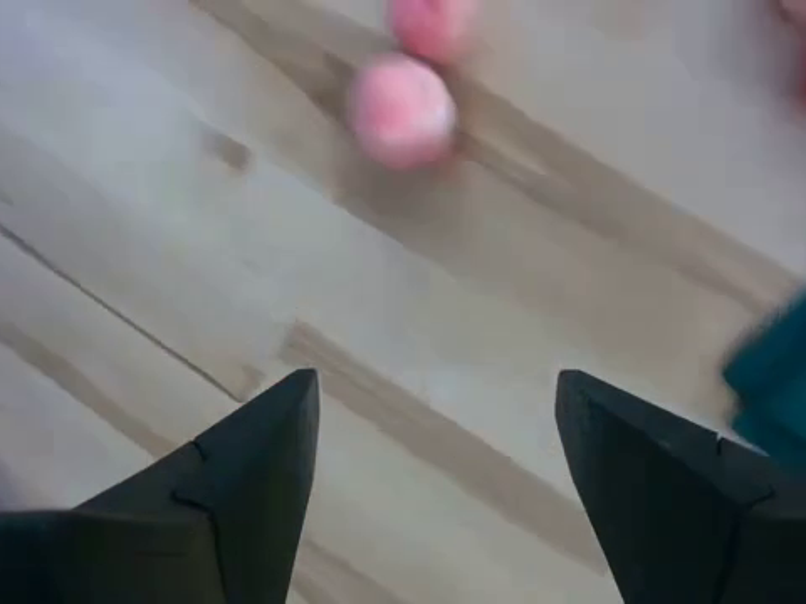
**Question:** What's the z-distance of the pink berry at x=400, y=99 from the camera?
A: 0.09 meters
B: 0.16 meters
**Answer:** B

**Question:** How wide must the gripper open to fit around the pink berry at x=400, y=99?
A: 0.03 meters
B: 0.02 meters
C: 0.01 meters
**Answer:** A

